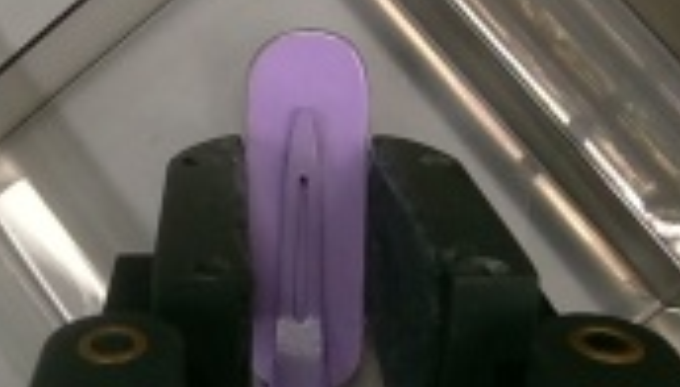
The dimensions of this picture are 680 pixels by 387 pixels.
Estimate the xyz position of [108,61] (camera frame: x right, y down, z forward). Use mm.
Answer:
(-33, -19, 117)

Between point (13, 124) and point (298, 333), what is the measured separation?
0.177 feet

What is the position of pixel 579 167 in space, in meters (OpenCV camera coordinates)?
(0.030, -0.003, 0.114)

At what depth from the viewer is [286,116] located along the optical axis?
0.301 ft

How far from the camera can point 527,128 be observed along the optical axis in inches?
4.53

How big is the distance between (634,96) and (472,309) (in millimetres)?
54

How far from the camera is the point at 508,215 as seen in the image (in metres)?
0.114

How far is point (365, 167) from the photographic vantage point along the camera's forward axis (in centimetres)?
9.3

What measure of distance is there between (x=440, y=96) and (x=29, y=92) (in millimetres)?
55

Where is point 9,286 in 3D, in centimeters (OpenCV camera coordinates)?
(-4.6, 1.3, 11.5)

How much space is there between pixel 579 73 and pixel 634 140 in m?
0.011

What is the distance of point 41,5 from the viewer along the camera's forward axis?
0.118 m

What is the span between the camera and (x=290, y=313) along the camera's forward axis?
3.62 inches

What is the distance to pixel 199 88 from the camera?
0.116 metres

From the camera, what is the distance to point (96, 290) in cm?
11.4

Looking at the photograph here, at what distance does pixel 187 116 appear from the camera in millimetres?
116
